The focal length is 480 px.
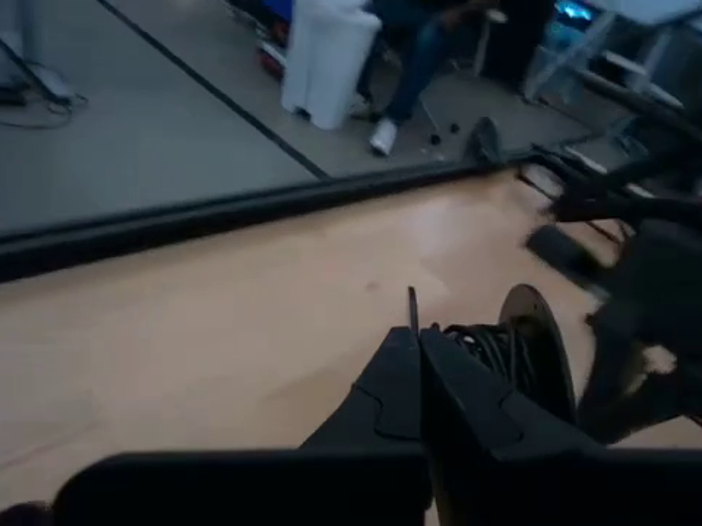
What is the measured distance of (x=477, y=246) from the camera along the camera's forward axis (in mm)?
425

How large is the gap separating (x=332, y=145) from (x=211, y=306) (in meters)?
2.340

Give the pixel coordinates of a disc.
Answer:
(536,344)

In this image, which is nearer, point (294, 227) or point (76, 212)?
point (294, 227)

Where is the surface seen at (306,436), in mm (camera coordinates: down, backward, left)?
(84, -230, 21)

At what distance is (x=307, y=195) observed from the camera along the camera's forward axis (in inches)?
14.93

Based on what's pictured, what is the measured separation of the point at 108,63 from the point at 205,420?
113.08 inches

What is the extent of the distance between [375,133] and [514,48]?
87.80 inches

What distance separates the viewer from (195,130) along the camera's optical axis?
2.223 meters

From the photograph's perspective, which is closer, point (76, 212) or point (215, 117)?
point (76, 212)

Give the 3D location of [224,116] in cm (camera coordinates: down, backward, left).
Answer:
(-74.8, -244.7, 64.0)

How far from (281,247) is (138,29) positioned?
11.349ft

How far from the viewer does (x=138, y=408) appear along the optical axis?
0.219 m

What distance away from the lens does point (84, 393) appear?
0.217 m

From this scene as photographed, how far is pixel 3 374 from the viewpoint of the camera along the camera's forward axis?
8.45 inches

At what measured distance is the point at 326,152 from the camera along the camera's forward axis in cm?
244.3

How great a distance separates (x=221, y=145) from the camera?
2173mm

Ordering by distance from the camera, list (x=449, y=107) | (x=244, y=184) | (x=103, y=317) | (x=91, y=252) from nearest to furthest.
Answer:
(x=103, y=317), (x=91, y=252), (x=244, y=184), (x=449, y=107)
